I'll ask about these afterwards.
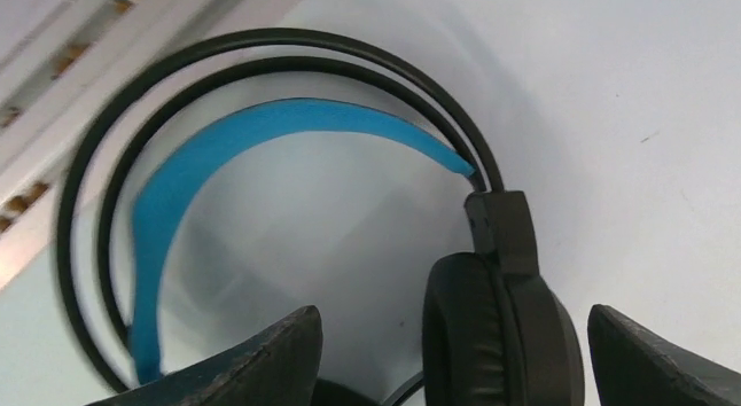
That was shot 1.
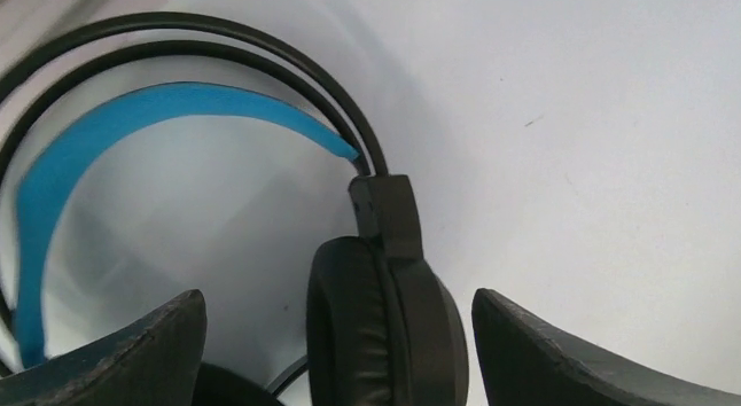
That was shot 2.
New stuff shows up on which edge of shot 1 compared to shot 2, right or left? left
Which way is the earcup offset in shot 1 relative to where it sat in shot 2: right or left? right
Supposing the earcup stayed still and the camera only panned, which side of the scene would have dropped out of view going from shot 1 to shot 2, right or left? left
